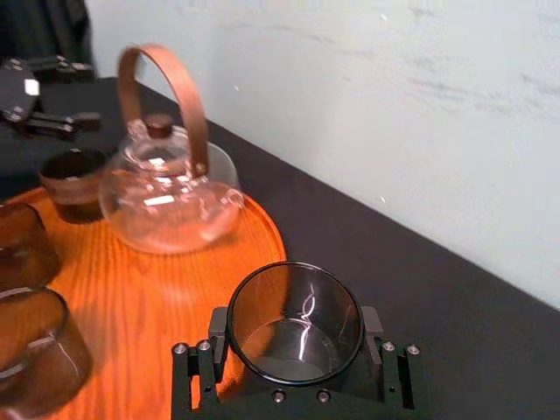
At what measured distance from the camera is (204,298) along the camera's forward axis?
31.0cm

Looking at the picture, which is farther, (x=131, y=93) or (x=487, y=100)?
(x=131, y=93)

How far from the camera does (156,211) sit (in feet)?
1.041

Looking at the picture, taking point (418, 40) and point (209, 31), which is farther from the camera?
point (209, 31)

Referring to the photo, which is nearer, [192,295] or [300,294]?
[300,294]

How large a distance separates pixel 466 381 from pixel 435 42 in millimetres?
295

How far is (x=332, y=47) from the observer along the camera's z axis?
1.300 feet

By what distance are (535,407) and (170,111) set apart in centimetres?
67.1

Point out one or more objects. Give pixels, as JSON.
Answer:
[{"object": "smooth smoky glass", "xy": [297, 318]}]

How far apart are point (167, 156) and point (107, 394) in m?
0.200

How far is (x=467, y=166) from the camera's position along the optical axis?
1.117ft

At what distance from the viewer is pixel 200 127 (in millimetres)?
281

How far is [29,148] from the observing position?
0.516 meters

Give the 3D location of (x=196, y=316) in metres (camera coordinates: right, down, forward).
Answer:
(-0.074, 0.087, 0.296)

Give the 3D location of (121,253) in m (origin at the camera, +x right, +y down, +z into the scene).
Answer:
(-0.164, 0.039, 0.350)

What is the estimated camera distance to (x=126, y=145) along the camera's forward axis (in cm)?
34.0

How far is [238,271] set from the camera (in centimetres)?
33.8

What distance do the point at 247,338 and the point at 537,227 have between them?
290mm
